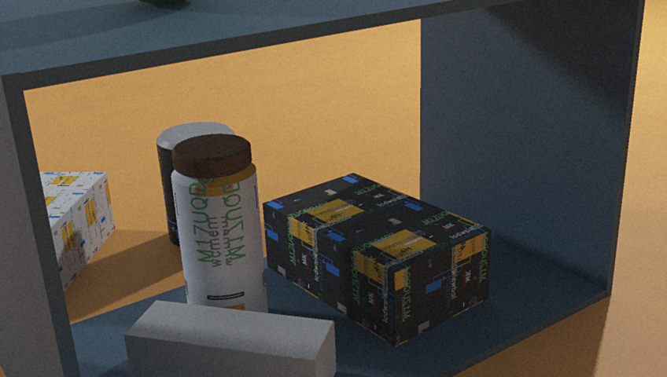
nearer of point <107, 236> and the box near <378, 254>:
the box near <378, 254>
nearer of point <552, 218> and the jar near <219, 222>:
the jar near <219, 222>
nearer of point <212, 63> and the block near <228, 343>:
the block near <228, 343>
